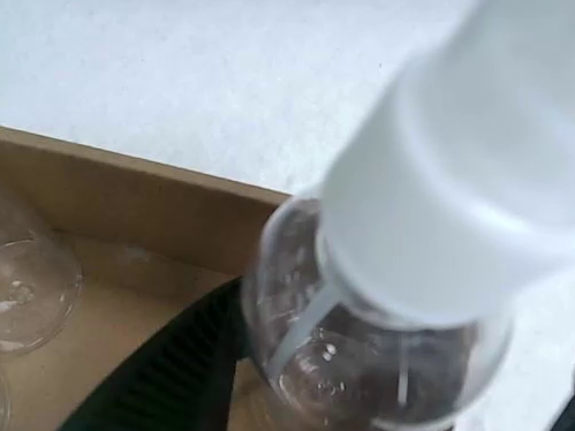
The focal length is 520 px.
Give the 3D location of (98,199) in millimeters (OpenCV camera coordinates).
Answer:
(-56, -5, 157)

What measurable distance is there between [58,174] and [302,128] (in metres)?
0.097

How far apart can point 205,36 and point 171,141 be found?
0.060m

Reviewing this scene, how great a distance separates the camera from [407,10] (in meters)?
0.244

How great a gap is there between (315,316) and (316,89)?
0.141 metres

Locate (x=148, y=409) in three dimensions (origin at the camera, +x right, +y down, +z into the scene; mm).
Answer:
(-24, 33, 89)

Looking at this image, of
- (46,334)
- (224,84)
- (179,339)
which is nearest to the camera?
(179,339)

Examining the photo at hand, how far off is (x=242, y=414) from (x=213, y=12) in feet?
0.596

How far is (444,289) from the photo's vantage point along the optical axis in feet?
0.258

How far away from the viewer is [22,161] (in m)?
0.148

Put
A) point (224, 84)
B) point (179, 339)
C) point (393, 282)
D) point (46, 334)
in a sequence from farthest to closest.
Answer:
point (224, 84)
point (46, 334)
point (179, 339)
point (393, 282)

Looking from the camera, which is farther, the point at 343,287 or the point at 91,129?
the point at 91,129

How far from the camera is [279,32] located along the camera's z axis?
240 mm

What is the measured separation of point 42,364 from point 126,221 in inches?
2.08

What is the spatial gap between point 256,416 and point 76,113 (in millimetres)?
144

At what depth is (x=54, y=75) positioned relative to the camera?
0.764 ft

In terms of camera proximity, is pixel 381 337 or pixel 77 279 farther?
pixel 77 279

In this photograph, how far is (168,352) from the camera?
10.2 cm

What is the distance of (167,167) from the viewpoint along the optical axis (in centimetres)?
13.5

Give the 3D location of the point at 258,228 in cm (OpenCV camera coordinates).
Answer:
(-0.8, 0.4, 14.4)

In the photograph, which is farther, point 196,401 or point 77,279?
point 77,279

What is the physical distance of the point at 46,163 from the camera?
145 millimetres

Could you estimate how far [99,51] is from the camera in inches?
9.41
